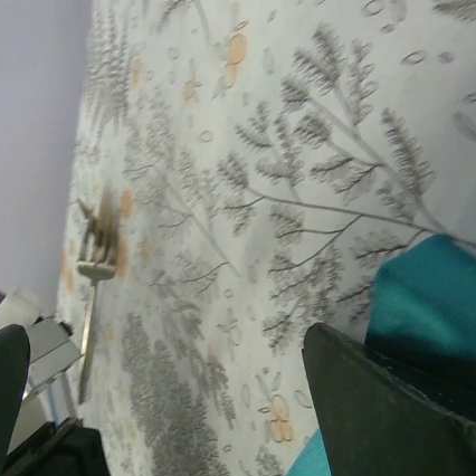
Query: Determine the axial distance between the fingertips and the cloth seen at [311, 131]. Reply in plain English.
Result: Estimated 2.0 inches.
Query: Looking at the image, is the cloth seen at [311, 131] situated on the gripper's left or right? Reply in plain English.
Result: The answer is right.
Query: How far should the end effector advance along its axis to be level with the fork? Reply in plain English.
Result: It's 6.6 inches.
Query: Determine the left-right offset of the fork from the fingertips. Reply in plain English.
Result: Just about 2.0 inches to the left.
